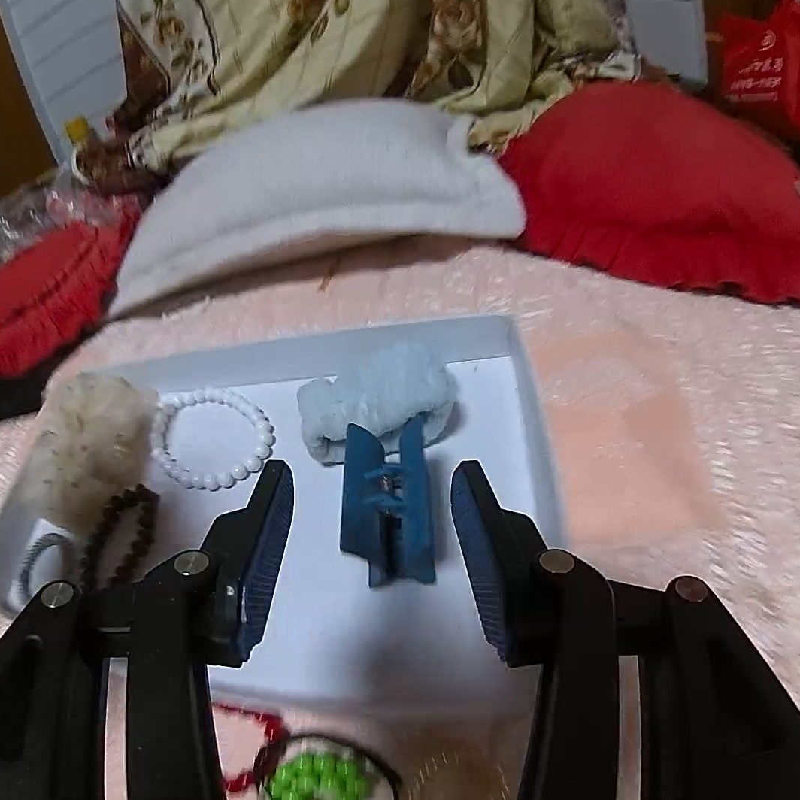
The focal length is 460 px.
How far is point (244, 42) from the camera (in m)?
0.745
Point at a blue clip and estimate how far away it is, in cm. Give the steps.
Pixel: (387, 526)
Endpoints: (342, 505), (431, 499)
Apparent size = sqrt((431 - 342)**2 + (505 - 499)**2) = 89 px
Physical size ~ 3.5 cm
Distance = focal length * physical size / apparent size = 460 * 3.5 / 89 = 18.1 cm
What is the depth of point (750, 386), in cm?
20.6
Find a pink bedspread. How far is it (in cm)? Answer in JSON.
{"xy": [750, 448], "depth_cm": 17.9}
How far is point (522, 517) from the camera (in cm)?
9.1
